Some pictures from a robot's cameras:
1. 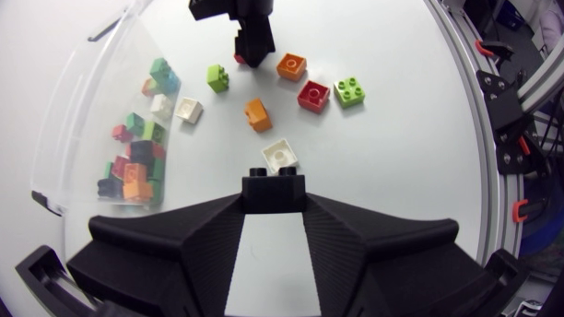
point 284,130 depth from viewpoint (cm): 26.8
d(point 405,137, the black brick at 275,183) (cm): 21.3
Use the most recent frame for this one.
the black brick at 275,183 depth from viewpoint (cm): 10.4
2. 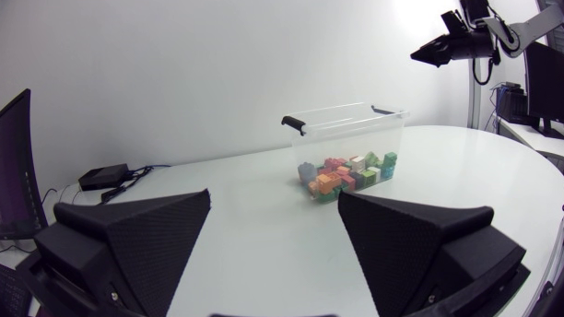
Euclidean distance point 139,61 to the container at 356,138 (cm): 81.0
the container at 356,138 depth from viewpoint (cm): 40.4
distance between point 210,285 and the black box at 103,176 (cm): 66.6
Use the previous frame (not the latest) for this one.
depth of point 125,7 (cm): 17.5
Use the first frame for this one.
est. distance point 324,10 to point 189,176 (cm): 37.4
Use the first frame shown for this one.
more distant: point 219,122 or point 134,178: point 219,122
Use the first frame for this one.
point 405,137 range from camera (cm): 23.5
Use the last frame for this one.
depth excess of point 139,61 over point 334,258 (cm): 30.4
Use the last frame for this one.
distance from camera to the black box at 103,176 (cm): 58.8
